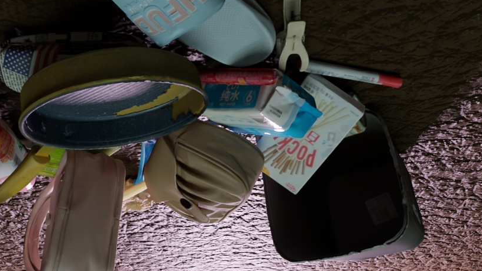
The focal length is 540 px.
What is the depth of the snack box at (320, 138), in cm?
71.2
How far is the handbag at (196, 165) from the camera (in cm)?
74.5
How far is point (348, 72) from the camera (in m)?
0.671
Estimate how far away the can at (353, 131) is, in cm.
75.2
